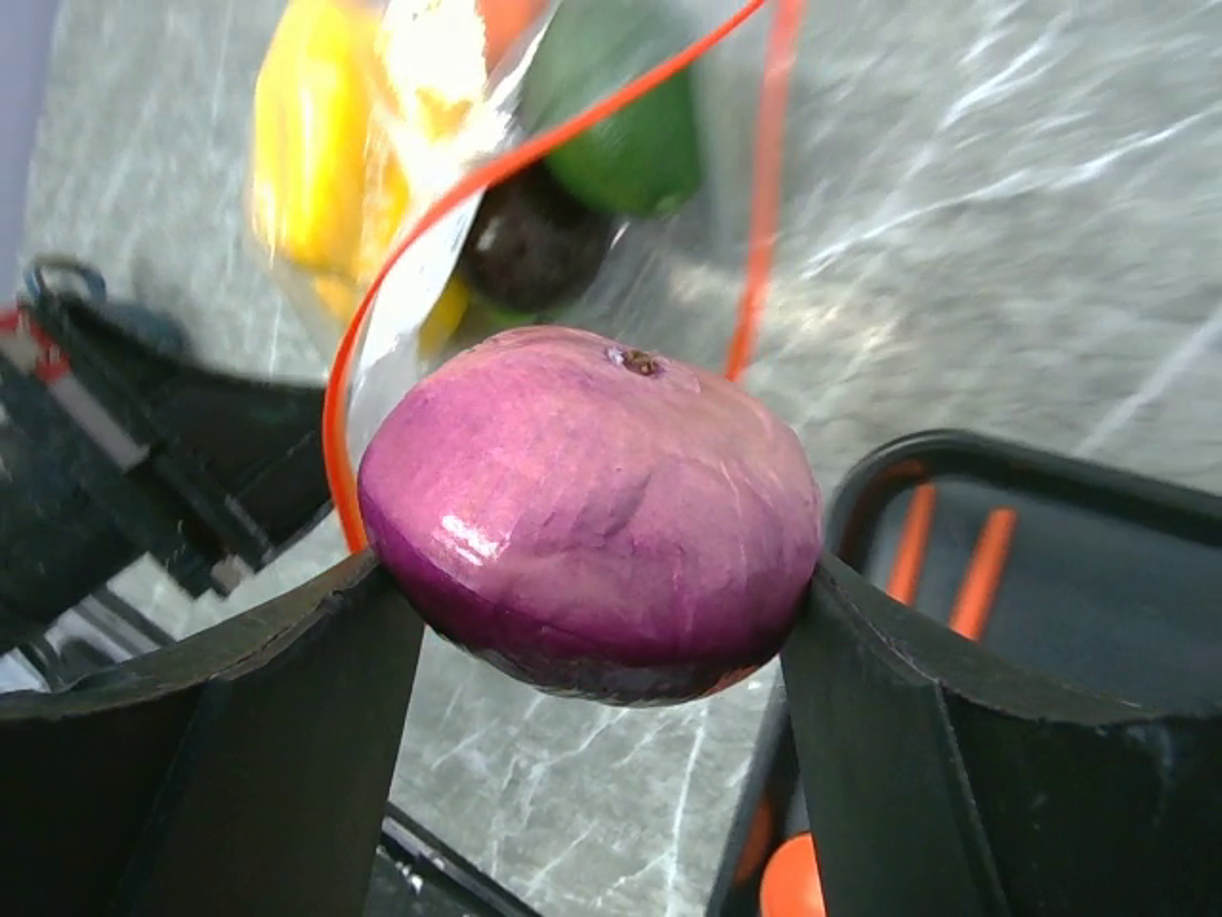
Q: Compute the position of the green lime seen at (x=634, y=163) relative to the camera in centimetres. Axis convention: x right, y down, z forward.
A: 0.3, -9.4, 24.1
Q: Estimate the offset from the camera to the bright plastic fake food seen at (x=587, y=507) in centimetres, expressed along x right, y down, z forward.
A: -0.5, 0.7, 10.4
